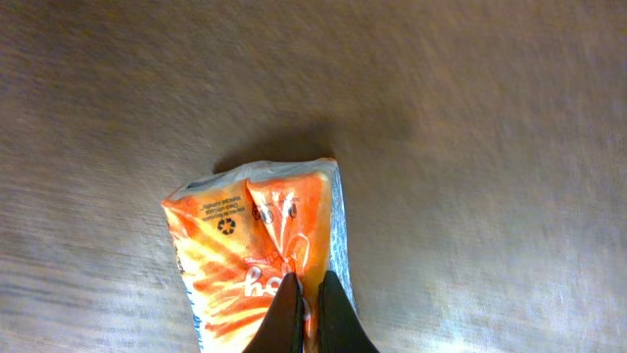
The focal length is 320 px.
Aligning the TCP with the bag near (258,222) requires a shift to the left.
